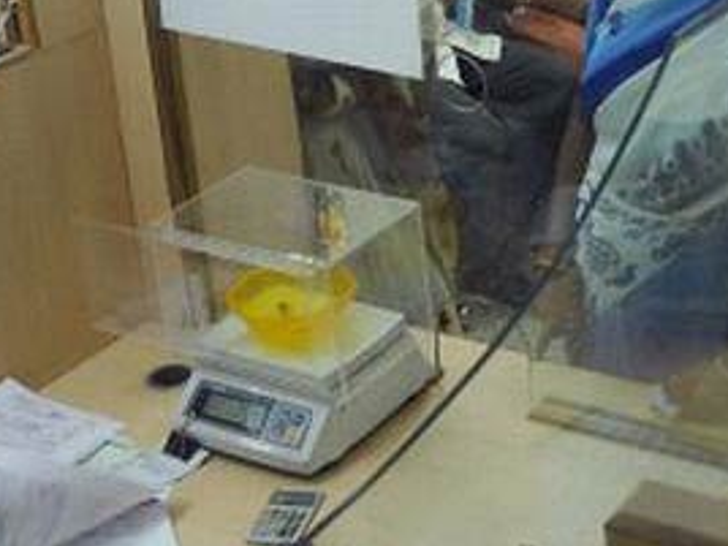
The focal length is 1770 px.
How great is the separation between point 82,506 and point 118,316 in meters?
0.41

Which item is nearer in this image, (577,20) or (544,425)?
(544,425)

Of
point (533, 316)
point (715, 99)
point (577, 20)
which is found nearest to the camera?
point (715, 99)

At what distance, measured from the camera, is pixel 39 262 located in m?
2.47

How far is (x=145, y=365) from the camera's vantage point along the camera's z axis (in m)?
2.43

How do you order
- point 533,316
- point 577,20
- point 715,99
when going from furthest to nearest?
point 577,20 > point 533,316 > point 715,99

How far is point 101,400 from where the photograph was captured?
7.74 feet

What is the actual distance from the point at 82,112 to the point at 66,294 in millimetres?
256

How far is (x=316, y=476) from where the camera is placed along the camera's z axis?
6.96ft

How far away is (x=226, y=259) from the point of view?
224cm

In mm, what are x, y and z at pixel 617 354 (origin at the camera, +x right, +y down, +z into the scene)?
(293, 95, 2031)

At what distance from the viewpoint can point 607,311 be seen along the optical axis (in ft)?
6.67

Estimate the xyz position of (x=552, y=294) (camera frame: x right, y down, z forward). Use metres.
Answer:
(0.23, 0.03, 2.13)

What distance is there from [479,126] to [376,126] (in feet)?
1.24

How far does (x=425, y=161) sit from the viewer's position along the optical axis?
3147 millimetres

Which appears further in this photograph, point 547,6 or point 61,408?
point 547,6

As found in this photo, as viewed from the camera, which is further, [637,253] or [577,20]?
[577,20]

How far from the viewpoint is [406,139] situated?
3082mm

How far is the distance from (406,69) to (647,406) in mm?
554

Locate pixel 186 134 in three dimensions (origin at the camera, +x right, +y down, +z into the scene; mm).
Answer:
(-249, -195, 2517)

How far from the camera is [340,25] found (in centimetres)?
225

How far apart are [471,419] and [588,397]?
0.16 metres

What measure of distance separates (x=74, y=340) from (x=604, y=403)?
843 mm
